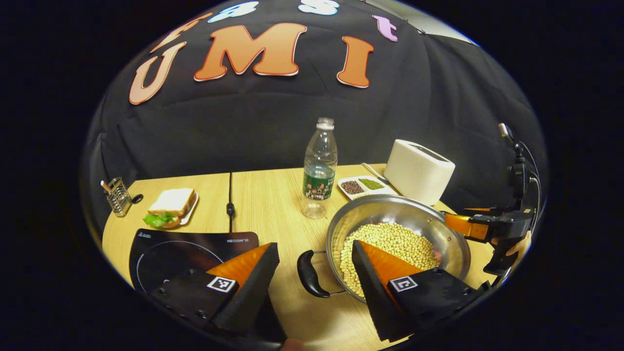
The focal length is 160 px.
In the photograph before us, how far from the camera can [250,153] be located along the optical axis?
20.83 inches

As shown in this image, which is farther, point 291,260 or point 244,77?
point 244,77

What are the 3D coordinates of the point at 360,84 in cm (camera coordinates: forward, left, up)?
(50.5, -19.8, 43.2)

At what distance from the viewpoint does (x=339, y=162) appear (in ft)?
2.28

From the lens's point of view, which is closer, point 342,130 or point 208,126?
point 208,126

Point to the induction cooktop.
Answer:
[170,251]

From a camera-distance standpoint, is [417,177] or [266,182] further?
[266,182]

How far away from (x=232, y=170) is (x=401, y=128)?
2.739 ft

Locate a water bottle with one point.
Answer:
[319, 168]

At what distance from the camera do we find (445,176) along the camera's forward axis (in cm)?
28.6

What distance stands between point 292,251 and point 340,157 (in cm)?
53.4

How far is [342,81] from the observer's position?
18.80 inches

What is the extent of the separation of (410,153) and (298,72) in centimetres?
46.4

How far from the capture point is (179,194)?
0.27 m

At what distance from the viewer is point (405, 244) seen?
0.770 feet

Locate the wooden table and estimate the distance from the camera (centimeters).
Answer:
[273,195], 37.9 centimeters

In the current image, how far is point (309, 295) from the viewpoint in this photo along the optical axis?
0.521ft

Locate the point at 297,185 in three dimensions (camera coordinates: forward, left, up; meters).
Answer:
(0.432, 0.041, -0.027)

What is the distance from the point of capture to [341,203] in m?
0.37

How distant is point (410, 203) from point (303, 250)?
0.764ft
